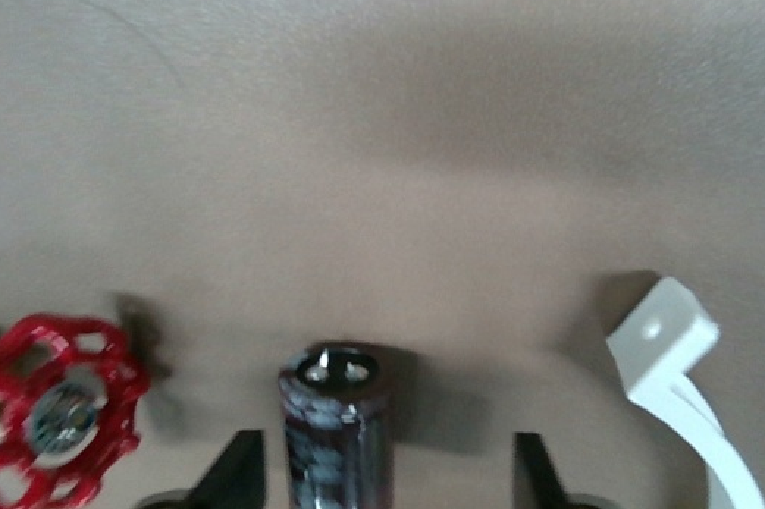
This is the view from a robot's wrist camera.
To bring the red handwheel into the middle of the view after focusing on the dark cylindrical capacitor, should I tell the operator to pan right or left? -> Left
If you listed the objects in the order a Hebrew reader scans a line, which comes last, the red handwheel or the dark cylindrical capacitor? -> The red handwheel
